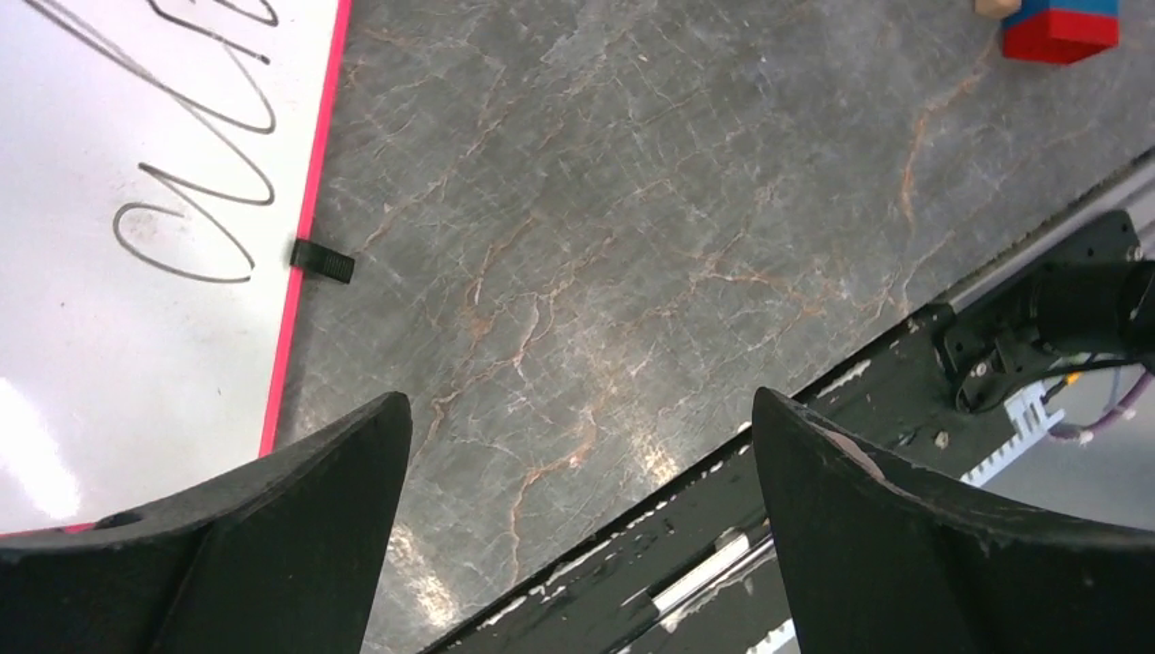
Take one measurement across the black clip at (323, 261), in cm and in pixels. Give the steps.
Actual size ≈ 2.8 cm
Edges: (292, 249), (351, 272)
Size in the image = √((351 - 292)² + (272 - 249)²) = 63 px
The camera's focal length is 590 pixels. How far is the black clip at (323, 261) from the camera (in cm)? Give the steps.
Distance from the camera = focal length · actual size / size in the image = 590 · 2.8 / 63 = 26.2 cm
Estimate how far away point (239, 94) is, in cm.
23.7
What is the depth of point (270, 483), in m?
0.088
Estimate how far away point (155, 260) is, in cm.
22.0
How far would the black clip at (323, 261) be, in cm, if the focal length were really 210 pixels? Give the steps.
Distance from the camera = focal length · actual size / size in the image = 210 · 2.8 / 63 = 9.3 cm
